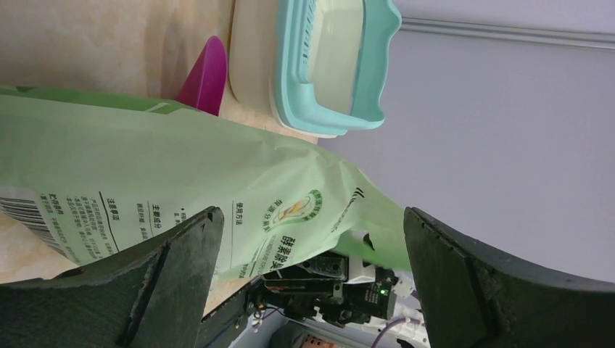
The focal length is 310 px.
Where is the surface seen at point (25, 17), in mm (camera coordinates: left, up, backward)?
(197, 108, -214)

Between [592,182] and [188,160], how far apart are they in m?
1.025

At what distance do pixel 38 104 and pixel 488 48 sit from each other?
101.4 centimetres

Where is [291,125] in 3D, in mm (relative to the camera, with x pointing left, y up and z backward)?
(29, 68, -445)

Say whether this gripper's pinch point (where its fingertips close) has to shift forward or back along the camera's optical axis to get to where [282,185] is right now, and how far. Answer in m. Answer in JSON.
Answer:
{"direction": "forward", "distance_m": 0.039}

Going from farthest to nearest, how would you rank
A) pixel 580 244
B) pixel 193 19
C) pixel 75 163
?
1. pixel 580 244
2. pixel 193 19
3. pixel 75 163

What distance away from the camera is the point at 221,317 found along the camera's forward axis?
59.3 cm

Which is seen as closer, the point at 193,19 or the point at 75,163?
the point at 75,163

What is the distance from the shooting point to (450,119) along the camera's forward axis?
915 mm

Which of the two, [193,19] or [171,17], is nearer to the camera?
[171,17]

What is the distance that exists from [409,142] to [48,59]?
0.873 metres

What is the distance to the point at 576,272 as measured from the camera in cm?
83.0

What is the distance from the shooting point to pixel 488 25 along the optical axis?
86.2 cm

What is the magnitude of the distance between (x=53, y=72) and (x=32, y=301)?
0.859ft

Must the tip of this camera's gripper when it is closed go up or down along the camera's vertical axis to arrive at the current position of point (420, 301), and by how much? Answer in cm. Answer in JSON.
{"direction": "down", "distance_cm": 3.2}

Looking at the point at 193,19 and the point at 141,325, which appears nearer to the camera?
the point at 141,325

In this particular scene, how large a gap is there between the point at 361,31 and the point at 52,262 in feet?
2.459

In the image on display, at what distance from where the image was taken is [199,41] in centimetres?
37.9

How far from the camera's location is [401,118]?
0.956m

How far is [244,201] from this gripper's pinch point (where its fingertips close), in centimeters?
5.4

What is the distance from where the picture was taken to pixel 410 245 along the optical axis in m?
0.139

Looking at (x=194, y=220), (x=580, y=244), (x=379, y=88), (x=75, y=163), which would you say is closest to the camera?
(x=194, y=220)

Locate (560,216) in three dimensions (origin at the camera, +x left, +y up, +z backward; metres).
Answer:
(-0.669, -0.114, -0.836)

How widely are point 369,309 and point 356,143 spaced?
2.160ft

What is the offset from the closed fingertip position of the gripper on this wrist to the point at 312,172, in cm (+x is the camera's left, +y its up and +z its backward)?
(0.0, 2.0, -4.5)

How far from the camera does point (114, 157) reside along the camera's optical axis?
0.565 feet

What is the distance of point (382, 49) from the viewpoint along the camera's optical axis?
754mm
